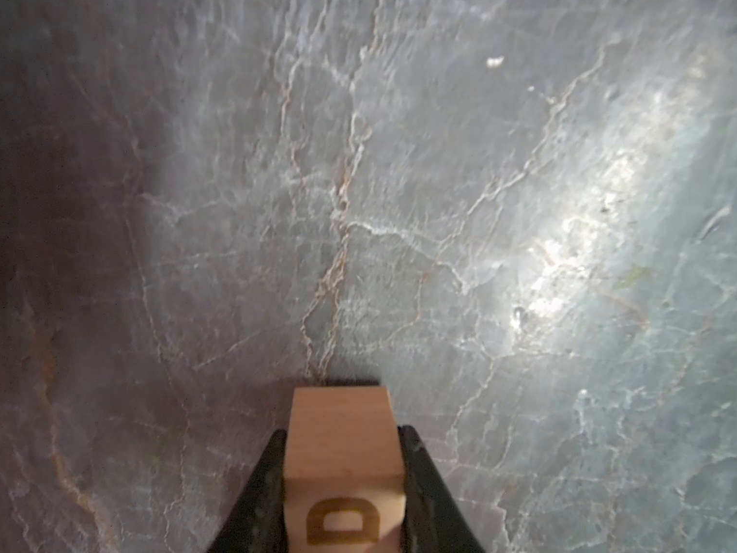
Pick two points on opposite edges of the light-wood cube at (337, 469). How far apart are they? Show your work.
Actual size: about 2.9 cm
Endpoints: (284, 469), (404, 469)
Size in pixels = 404 - 284 = 120 px
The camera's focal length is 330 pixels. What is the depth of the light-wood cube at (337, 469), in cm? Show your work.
Distance from the camera = focal length * actual size / size in pixels = 330 * 2.9 / 120 = 8.0 cm
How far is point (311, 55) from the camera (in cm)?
8.4
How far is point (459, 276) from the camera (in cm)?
9.7
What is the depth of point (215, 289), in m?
0.105
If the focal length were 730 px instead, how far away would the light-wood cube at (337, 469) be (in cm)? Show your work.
Distance from the camera = focal length * actual size / size in pixels = 730 * 2.9 / 120 = 17.6 cm
